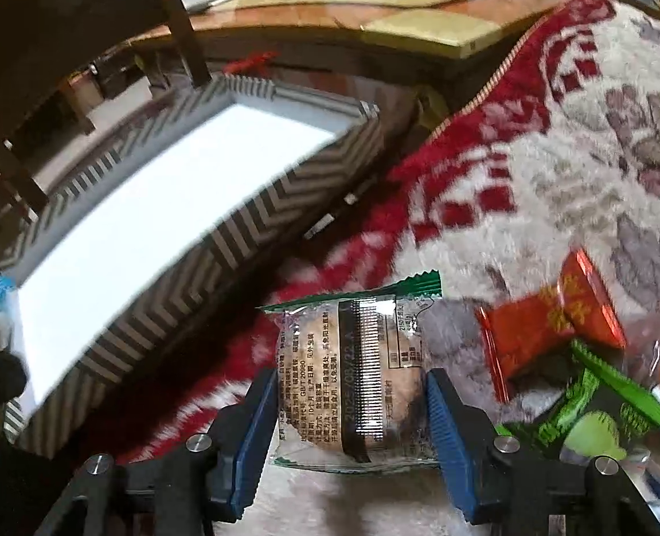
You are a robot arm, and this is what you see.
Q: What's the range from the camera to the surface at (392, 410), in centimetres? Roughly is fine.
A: 10 centimetres
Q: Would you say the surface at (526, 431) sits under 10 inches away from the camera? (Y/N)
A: Y
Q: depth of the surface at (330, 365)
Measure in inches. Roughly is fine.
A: 4 inches
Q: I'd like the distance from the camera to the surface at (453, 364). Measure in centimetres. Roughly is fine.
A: 16 centimetres
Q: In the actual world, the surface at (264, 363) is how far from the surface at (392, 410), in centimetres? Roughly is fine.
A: 11 centimetres
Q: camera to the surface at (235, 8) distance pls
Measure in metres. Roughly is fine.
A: 0.78 metres
